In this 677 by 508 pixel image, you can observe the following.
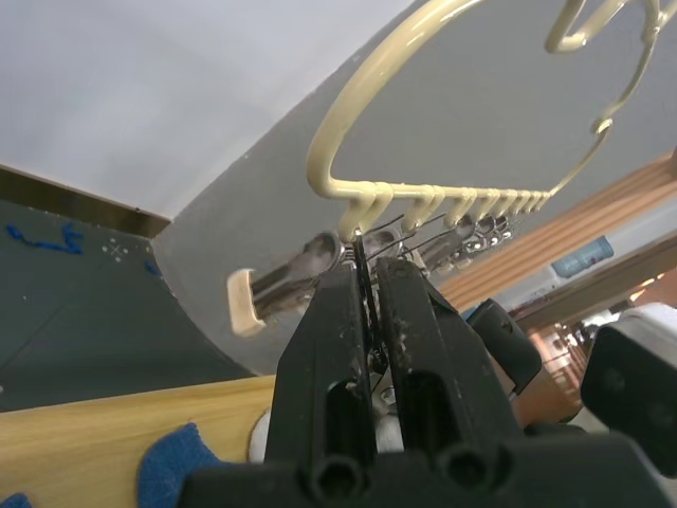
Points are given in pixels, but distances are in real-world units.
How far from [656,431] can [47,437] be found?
28.9 cm

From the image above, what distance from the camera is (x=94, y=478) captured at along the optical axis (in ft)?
0.80

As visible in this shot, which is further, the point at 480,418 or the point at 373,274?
the point at 373,274

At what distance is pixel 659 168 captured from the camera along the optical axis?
1.397 feet

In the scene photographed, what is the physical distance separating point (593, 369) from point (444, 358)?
0.348 ft

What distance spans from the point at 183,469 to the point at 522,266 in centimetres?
39.3

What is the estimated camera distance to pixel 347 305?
0.08 metres

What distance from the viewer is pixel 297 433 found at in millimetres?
62

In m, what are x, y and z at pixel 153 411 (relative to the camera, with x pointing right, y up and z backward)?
(-0.132, -0.111, -0.292)

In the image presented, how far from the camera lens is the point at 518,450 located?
1.96 inches

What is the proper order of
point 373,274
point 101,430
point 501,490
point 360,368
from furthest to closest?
point 101,430, point 373,274, point 360,368, point 501,490

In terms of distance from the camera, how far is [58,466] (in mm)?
232

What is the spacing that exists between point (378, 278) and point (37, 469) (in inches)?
9.70

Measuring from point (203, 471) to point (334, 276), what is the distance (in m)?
0.05

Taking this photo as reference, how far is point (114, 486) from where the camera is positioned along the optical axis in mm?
249

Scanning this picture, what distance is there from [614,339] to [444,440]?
10.2cm

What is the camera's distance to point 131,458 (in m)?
0.27

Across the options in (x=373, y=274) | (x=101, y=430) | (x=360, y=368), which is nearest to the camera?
(x=360, y=368)

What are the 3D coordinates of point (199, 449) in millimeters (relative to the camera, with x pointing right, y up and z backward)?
(-102, -141, -299)

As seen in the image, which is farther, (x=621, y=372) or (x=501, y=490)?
(x=621, y=372)

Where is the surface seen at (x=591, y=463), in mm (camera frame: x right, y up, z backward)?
(29, -24, -47)

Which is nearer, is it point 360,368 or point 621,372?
point 360,368

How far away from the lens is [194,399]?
322 mm
